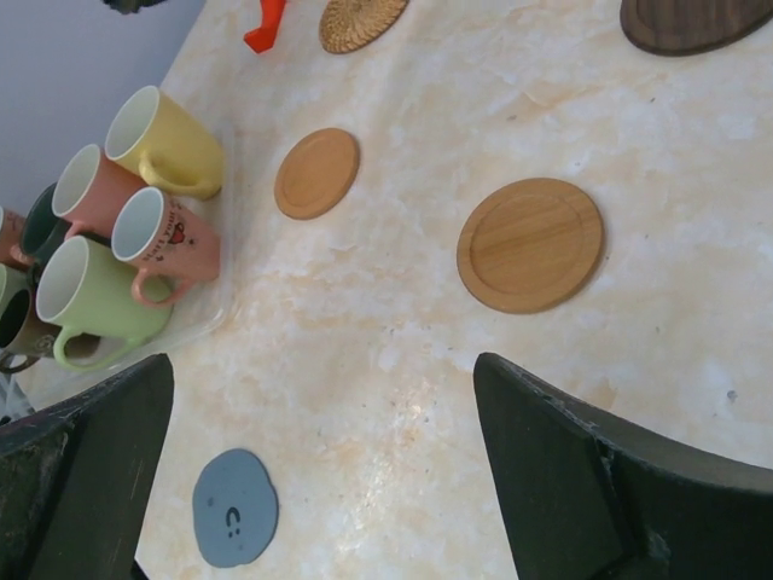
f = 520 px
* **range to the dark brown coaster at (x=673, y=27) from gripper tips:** 32.5 cm
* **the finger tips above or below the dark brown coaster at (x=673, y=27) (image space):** below
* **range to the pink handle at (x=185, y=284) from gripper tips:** 36.4 cm
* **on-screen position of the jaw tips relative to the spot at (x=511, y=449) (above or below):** above
